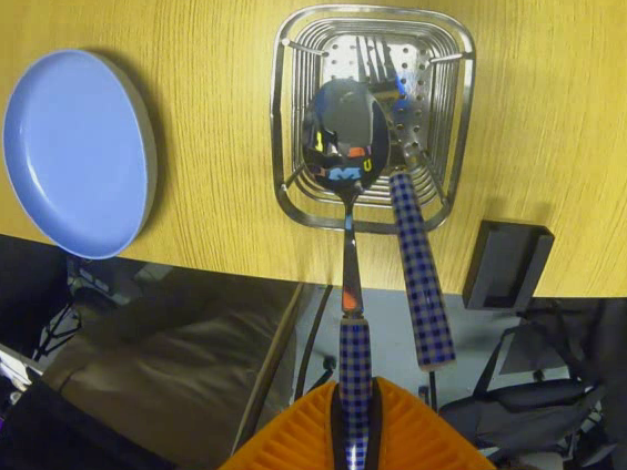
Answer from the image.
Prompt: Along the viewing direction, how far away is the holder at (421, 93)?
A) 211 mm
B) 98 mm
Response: A)

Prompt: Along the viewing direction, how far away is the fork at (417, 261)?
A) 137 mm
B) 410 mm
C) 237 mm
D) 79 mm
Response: A)

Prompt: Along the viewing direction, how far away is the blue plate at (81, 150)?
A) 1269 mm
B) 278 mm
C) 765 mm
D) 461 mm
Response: B)

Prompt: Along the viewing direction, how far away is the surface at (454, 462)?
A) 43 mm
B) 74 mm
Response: B)

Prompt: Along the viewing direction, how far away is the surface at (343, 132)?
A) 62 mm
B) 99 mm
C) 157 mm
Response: C)

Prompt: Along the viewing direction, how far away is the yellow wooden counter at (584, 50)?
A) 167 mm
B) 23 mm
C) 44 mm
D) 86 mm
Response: A)

